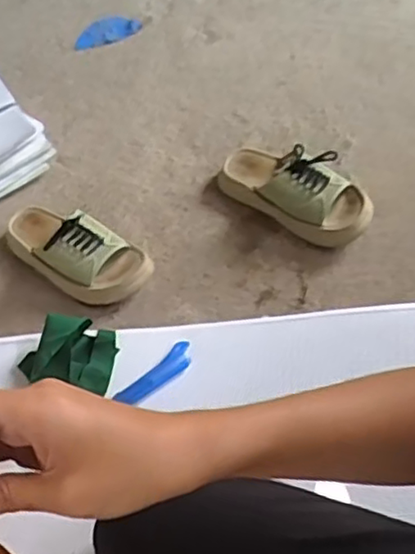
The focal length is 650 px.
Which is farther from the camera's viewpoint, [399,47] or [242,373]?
[399,47]

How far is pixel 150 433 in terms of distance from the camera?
11.50 inches

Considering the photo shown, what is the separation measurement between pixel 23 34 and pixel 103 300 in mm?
702

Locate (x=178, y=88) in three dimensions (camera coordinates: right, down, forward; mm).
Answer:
(-54, -333, 1174)

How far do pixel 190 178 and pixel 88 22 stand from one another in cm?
49.3

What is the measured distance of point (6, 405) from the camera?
0.266 m

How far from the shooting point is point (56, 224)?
3.073ft

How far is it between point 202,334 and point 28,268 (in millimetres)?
303

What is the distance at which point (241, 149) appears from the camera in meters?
1.027

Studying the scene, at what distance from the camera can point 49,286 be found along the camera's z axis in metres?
0.917

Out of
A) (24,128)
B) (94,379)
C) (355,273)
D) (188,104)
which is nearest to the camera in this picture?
(94,379)

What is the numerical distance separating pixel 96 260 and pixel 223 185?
9.78 inches

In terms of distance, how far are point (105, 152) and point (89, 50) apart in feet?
1.012

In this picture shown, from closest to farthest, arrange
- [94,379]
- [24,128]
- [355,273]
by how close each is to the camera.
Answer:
[94,379]
[355,273]
[24,128]

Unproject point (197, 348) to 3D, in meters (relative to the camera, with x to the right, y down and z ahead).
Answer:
(-0.012, 0.087, 0.790)

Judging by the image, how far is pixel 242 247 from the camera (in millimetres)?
948

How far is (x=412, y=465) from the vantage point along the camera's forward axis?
37.2cm

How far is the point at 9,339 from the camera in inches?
32.27

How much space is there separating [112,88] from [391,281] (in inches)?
24.41

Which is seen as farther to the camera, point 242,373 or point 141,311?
point 141,311

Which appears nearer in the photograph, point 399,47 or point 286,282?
point 286,282

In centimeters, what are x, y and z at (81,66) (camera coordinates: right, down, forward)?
(-24.1, -39.9, 124.5)

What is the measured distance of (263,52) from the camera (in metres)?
1.225
